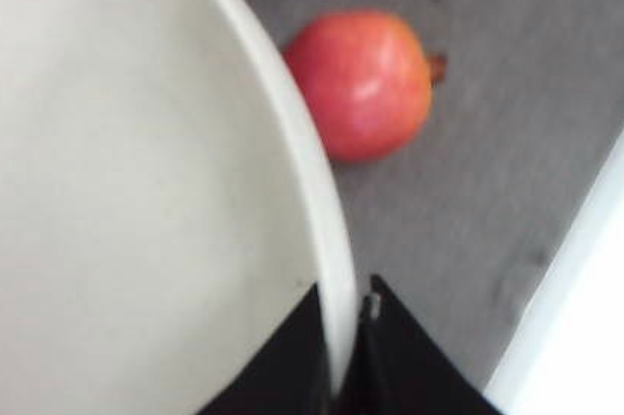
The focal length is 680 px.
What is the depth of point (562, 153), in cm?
38.1
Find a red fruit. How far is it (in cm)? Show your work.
Location: (364, 74)
Opposite edges: (343, 11), (403, 144)
Size in pixels = √((403 − 343)² + (144 − 11)²) = 146 px
True size ≈ 7.3 cm
Depth = focal length × true size / size in pixels = 680 × 7.3 / 146 = 34.0 cm
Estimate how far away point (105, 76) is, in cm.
17.3
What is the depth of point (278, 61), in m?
0.115
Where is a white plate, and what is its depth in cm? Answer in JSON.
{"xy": [95, 204], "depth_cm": 17.5}
